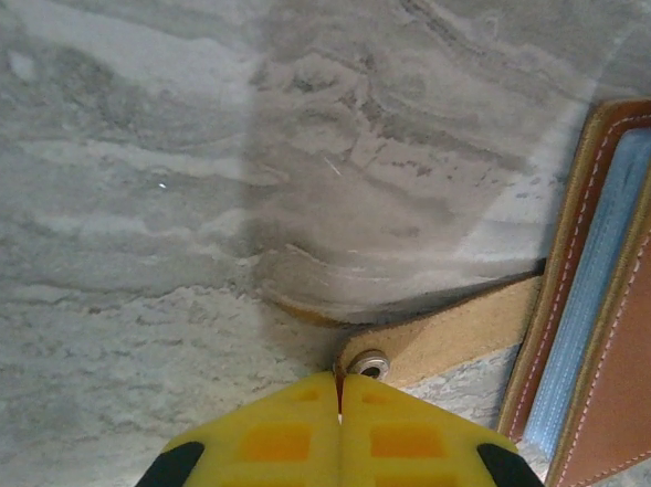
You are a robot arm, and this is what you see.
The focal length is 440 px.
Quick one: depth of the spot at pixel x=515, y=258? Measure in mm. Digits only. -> 101
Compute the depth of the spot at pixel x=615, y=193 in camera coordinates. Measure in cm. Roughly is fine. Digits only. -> 9
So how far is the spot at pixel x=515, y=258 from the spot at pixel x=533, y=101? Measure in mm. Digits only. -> 37
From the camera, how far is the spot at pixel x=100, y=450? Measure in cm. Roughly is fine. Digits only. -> 8
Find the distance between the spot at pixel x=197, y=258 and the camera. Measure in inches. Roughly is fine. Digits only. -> 3
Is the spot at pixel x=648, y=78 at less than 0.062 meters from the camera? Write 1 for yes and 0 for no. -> 0
